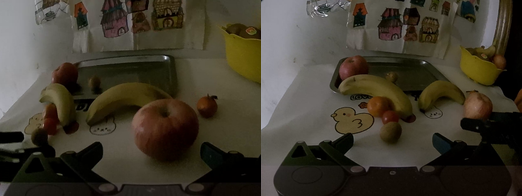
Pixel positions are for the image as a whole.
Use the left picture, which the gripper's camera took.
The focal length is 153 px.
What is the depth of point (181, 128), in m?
0.134
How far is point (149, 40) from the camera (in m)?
0.379
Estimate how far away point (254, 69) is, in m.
0.242
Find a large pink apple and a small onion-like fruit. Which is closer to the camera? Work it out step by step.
Large pink apple: pixel (165, 128), depth ~ 13.2 cm
Small onion-like fruit: pixel (207, 106), depth ~ 20.1 cm
Depths: 13.2 < 20.1
Closer to the camera: large pink apple
